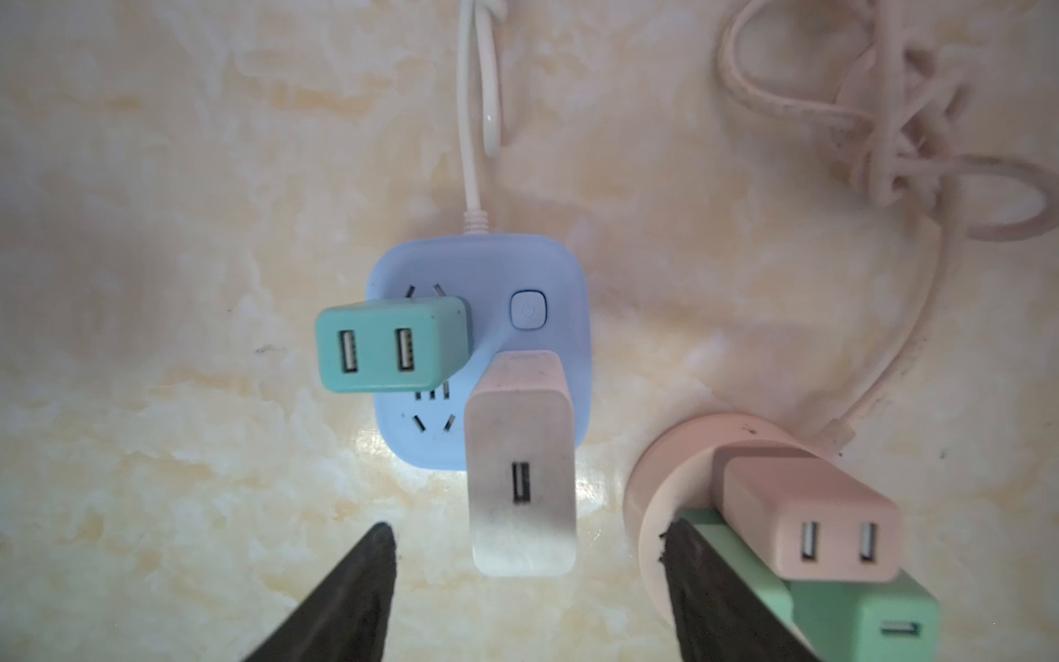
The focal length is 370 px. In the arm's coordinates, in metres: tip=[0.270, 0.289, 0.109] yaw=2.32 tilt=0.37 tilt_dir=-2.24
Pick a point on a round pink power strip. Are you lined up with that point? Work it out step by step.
Round pink power strip: at (670, 479)
Going straight down, the gripper lands at: (530, 515)
Error right in the image ≈ 0.060 m
Error up in the image ≈ -0.018 m, ignoring height (the point only appears above the landing spot because of the viewpoint)
Image right, in the arm's axes = (cos(yaw), sin(yaw)) = (cos(2.32), sin(2.32)) = (-0.681, 0.732)
Image up, in the arm's axes = (-sin(yaw), cos(yaw)) = (-0.732, -0.681)
Move = error right × image right + error up × image up = 0.060 × (-0.681, 0.732) + (-0.018) × (-0.732, -0.681) = (-0.028, 0.056) m
Target = tip + move = (0.270, 0.289) + (-0.028, 0.056) = (0.242, 0.345) m
Length of the move = √((-0.028)² + 0.056²) = 0.063 m
Lined up (within 0.02 m)? 0.063 ≥ 0.02, so no
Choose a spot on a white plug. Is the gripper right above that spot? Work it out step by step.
White plug: at (520, 407)
Going straight down, the gripper lands at: (530, 515)
Error right in the image ≈ -0.002 m
Error up in the image ≈ 0.030 m
Image right, in the arm's axes = (cos(yaw), sin(yaw)) = (cos(2.32), sin(2.32)) = (-0.681, 0.732)
Image up, in the arm's axes = (-sin(yaw), cos(yaw)) = (-0.732, -0.681)
Move = error right × image right + error up × image up = -0.002 × (-0.681, 0.732) + 0.030 × (-0.732, -0.681) = (-0.021, -0.022) m
Target = tip + move = (0.270, 0.289) + (-0.021, -0.022) = (0.249, 0.267) m
Length of the move = √((-0.021)² + (-0.022)²) = 0.030 m
Lined up (within 0.02 m)? 0.030 ≥ 0.02, so no
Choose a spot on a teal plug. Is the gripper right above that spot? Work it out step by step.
Teal plug: at (391, 346)
Going straight down, the gripper lands at: (530, 515)
Error right in the image ≈ -0.043 m
Error up in the image ≈ 0.044 m
Image right, in the arm's axes = (cos(yaw), sin(yaw)) = (cos(2.32), sin(2.32)) = (-0.681, 0.732)
Image up, in the arm's axes = (-sin(yaw), cos(yaw)) = (-0.732, -0.681)
Move = error right × image right + error up × image up = -0.043 × (-0.681, 0.732) + 0.044 × (-0.732, -0.681) = (-0.003, -0.061) m
Target = tip + move = (0.270, 0.289) + (-0.003, -0.061) = (0.267, 0.228) m
Length of the move = √((-0.003)² + (-0.061)²) = 0.061 m
Lined up (within 0.02 m)? 0.061 ≥ 0.02, so no
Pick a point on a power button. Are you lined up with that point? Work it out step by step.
Power button: at (527, 302)
Going straight down, the gripper lands at: (530, 515)
Error right in the image ≈ -0.004 m
Error up in the image ≈ 0.056 m
Image right, in the arm's axes = (cos(yaw), sin(yaw)) = (cos(2.32), sin(2.32)) = (-0.681, 0.732)
Image up, in the arm's axes = (-sin(yaw), cos(yaw)) = (-0.732, -0.681)
Move = error right × image right + error up × image up = -0.004 × (-0.681, 0.732) + 0.056 × (-0.732, -0.681) = (-0.038, -0.041) m
Target = tip + move = (0.270, 0.289) + (-0.038, -0.041) = (0.232, 0.248) m
Length of the move = √((-0.038)² + (-0.041)²) = 0.056 m
Lined up (within 0.02 m)? 0.056 ≥ 0.02, so no
